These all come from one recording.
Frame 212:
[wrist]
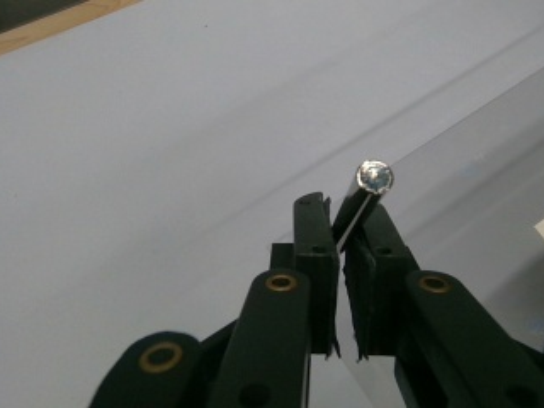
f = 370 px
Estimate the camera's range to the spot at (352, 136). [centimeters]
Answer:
23.0
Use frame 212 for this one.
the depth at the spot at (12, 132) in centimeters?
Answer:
24.9
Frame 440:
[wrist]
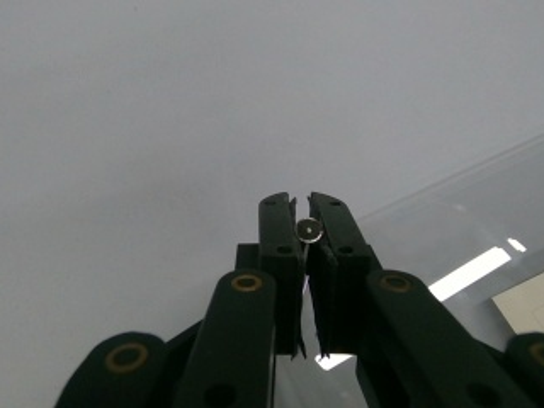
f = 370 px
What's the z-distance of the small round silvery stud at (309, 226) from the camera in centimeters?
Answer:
9.2
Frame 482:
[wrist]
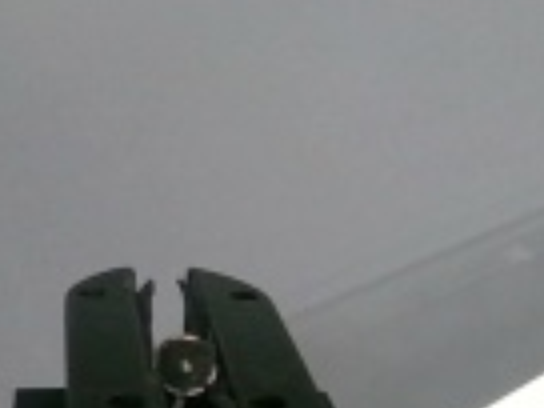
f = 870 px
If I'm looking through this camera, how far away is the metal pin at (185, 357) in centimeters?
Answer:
9.1
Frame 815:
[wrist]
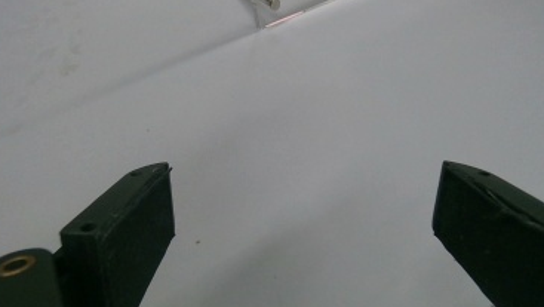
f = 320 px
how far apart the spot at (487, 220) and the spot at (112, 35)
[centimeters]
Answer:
26.5
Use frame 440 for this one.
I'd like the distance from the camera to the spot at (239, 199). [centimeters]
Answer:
15.3
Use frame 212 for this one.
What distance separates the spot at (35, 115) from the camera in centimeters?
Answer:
25.5
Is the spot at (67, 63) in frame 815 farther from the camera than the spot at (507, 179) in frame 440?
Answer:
Yes
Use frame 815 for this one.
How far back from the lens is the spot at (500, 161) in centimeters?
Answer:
16.1
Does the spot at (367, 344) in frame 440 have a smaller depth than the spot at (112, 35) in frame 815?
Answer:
Yes
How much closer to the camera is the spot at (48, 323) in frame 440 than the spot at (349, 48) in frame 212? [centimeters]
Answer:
13.6
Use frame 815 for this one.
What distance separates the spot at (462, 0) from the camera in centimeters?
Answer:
24.1
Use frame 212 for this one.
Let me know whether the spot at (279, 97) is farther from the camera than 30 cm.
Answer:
No
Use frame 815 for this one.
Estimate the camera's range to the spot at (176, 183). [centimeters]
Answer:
16.7
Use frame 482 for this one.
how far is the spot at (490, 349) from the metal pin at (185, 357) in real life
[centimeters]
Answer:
8.9
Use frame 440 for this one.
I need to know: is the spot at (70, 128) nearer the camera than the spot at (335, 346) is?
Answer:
No
